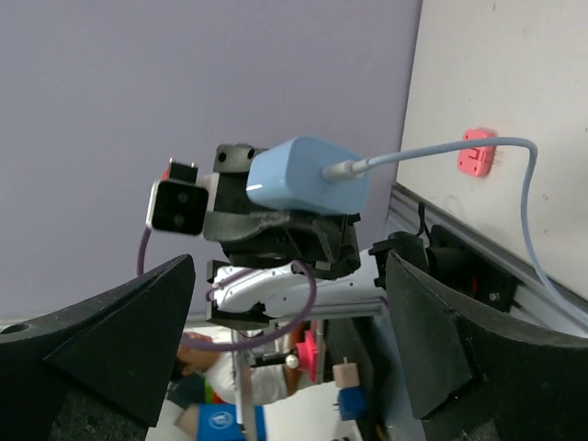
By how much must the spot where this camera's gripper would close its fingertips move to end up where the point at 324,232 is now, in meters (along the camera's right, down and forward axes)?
(0.020, -0.009, 0.081)

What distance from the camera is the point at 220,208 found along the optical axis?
0.862 ft

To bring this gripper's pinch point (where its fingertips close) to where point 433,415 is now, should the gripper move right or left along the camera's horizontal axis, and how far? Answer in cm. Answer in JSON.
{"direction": "right", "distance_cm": 4.0}

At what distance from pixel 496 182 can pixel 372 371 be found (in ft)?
1.753

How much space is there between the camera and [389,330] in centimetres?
82.8

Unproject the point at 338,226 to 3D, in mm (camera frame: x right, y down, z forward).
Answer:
(25, 5, 246)

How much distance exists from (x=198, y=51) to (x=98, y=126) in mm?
233

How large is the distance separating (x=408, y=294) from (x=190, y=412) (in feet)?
10.694

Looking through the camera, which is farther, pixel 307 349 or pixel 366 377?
pixel 307 349

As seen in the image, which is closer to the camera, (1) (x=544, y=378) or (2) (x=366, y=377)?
(1) (x=544, y=378)

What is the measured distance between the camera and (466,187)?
568mm

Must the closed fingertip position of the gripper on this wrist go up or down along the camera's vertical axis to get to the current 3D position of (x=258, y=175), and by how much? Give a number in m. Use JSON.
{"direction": "up", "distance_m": 0.038}

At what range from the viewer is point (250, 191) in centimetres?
17.6

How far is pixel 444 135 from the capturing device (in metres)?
0.624

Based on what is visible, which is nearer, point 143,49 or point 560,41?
point 560,41

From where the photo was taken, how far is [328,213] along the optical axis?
172 millimetres

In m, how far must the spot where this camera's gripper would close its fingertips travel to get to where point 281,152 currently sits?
0.046

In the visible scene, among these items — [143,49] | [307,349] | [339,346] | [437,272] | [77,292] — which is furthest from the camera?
[307,349]

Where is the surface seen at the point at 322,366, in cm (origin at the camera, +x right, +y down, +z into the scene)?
(9.0, 60.8, 148.4)

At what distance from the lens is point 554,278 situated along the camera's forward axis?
0.411m

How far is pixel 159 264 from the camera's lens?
773 mm

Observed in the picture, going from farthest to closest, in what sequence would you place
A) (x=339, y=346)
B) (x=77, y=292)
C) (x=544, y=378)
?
1. (x=339, y=346)
2. (x=77, y=292)
3. (x=544, y=378)

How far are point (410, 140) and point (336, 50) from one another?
0.763 feet

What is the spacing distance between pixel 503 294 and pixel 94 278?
77.0 centimetres

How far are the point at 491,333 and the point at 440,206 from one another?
0.609 metres

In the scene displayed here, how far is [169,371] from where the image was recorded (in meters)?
0.121

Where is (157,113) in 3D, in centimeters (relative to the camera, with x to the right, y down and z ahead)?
(-27.2, -19.9, 68.0)
